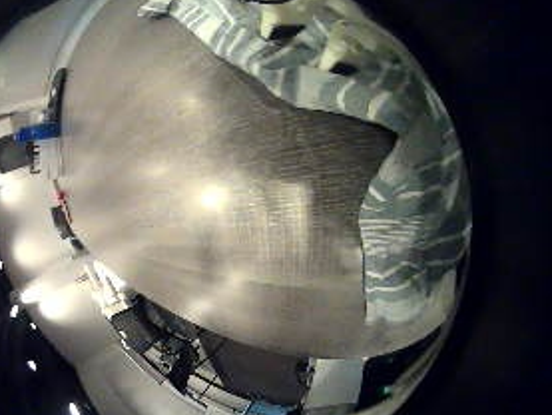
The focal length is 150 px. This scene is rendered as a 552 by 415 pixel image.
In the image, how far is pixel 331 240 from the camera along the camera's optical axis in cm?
9.1

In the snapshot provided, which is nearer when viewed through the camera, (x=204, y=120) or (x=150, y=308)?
(x=204, y=120)

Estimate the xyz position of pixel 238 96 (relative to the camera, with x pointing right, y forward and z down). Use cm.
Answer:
(-1.6, 7.8, -6.7)

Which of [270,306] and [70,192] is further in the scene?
[70,192]

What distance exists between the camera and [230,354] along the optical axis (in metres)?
1.42

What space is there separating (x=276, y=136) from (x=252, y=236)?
62 mm

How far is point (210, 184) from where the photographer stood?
0.10 m

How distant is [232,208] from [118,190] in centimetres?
16.5

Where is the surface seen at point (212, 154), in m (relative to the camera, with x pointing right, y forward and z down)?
(-0.039, 0.089, -0.036)

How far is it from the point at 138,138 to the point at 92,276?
3273 mm

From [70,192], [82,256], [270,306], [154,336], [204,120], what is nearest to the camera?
[204,120]

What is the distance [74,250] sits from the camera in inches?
52.38

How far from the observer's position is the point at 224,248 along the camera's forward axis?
0.10 metres

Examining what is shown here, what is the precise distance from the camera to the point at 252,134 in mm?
84

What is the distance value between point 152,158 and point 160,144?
0.055ft

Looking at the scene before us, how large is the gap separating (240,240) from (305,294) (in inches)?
2.42

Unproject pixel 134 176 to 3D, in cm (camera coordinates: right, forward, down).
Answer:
(-13.9, 10.5, -3.8)

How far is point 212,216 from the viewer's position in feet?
0.33

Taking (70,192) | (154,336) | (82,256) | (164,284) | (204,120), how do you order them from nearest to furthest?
(204,120)
(164,284)
(70,192)
(154,336)
(82,256)

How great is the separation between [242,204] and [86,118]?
34.3 cm

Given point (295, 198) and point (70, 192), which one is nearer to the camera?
point (295, 198)

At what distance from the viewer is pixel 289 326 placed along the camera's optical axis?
0.11 meters

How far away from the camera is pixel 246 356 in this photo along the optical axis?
133.8 centimetres
